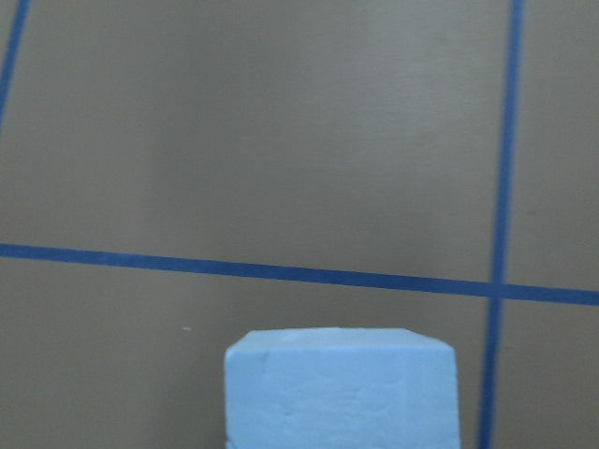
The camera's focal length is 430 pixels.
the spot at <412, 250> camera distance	30cm
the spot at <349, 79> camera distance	32cm
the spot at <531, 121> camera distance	31cm
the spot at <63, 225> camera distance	32cm
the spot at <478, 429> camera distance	28cm
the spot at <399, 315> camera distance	29cm
